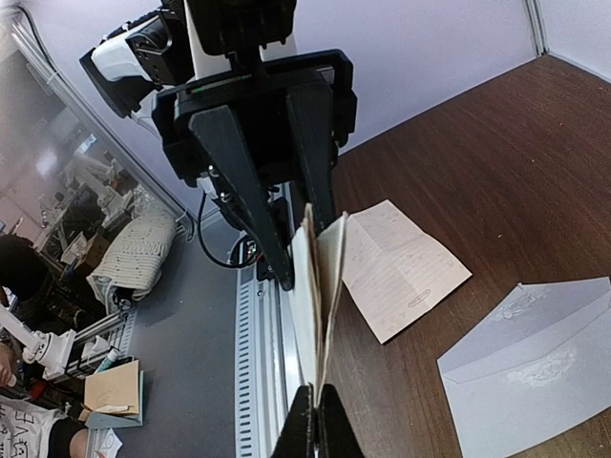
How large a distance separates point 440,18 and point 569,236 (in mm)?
510

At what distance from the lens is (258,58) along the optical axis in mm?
151

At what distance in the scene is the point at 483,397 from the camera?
26.2 cm

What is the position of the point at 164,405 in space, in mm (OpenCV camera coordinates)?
(-250, 308, 460)

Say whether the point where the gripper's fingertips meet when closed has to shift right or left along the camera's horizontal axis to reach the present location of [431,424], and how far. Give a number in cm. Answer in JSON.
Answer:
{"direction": "right", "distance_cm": 12.3}

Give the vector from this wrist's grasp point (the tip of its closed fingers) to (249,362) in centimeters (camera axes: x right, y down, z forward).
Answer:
(-9.1, 14.4, 35.1)

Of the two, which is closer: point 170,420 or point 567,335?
point 567,335

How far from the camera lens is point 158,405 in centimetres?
46.9

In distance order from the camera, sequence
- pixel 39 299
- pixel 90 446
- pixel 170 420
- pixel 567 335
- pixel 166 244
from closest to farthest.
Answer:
pixel 567 335 < pixel 170 420 < pixel 90 446 < pixel 166 244 < pixel 39 299

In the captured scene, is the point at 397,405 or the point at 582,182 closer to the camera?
the point at 397,405

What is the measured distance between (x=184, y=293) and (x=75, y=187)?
373.4 centimetres

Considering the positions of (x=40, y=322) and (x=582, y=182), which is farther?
(x=40, y=322)

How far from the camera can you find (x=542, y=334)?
265 millimetres

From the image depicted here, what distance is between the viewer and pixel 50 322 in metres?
1.991

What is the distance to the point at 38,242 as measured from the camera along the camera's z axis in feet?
8.565

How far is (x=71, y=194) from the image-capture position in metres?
3.226

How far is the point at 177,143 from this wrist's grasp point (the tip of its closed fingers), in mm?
121

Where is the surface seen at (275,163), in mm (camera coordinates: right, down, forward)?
(-16, -28, 143)

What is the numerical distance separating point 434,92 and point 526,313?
531 millimetres

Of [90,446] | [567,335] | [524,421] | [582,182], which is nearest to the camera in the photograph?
[524,421]

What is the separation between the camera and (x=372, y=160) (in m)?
0.612

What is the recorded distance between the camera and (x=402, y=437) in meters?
0.279

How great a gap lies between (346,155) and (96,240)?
9.469ft

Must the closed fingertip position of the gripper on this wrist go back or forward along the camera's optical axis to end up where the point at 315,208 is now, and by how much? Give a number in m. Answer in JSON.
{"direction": "forward", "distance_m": 0.033}

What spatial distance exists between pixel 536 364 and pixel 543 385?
0.082ft

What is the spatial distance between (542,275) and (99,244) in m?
3.250

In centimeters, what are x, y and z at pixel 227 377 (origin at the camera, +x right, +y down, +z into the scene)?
(-12.4, 22.6, 44.2)
